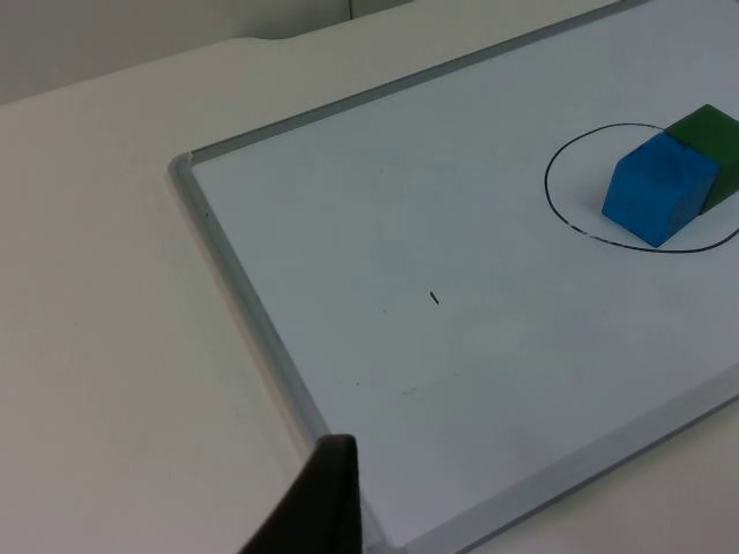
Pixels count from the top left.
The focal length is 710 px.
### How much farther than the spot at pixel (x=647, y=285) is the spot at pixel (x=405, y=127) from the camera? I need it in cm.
Looks like 12.6 centimetres.

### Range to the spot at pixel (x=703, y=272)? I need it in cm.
Roughly 49.0 centimetres.

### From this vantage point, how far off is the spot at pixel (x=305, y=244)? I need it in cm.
Looks like 52.9 centimetres.

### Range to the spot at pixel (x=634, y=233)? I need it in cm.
I'd say 51.4 centimetres.

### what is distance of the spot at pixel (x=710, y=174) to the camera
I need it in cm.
Somewhere near 47.8 centimetres.

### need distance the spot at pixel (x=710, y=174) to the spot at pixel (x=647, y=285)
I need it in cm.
They're about 8.4 centimetres apart.

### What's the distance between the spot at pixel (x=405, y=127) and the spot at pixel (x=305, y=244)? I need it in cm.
It's about 15.6 centimetres.

